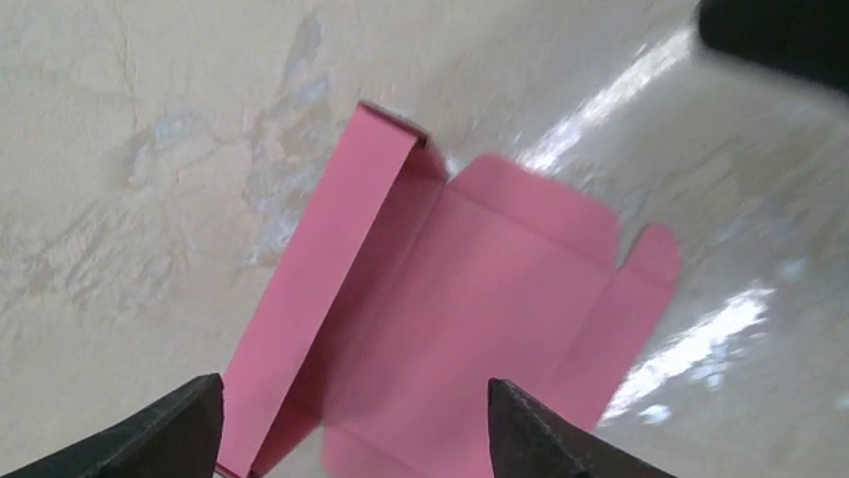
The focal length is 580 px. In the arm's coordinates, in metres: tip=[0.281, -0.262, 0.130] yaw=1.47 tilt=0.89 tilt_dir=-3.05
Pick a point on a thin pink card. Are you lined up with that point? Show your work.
Thin pink card: pixel (416, 289)
Going straight down, the gripper lands at: (419, 356)
Gap right in the image ≈ -0.001 m
Gap up in the image ≈ 0.029 m
Image right, in the arm's axes = (cos(yaw), sin(yaw)) = (cos(1.47), sin(1.47)) = (0.101, 0.995)
Image up, in the arm's axes = (-sin(yaw), cos(yaw)) = (-0.995, 0.101)
Move = gap right × image right + gap up × image up = -0.001 × (0.101, 0.995) + 0.029 × (-0.995, 0.101) = (-0.029, 0.002) m
Goal = tip + move = (0.281, -0.262) + (-0.029, 0.002) = (0.252, -0.260) m
Length of the move = √((-0.029)² + 0.002²) = 0.029 m
Lined up (within 0.02 m)? 0.029 ≥ 0.02, so no
